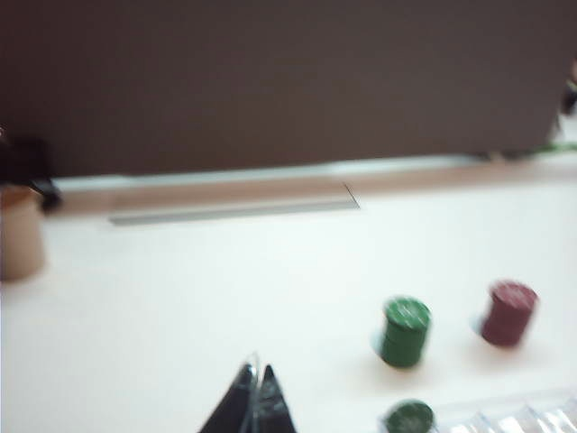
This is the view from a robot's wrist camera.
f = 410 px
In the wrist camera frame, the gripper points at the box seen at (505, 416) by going down.
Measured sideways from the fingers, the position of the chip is 9 cm right.
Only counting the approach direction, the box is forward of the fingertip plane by 15 cm.
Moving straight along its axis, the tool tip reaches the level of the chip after 13 cm.
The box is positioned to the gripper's right.
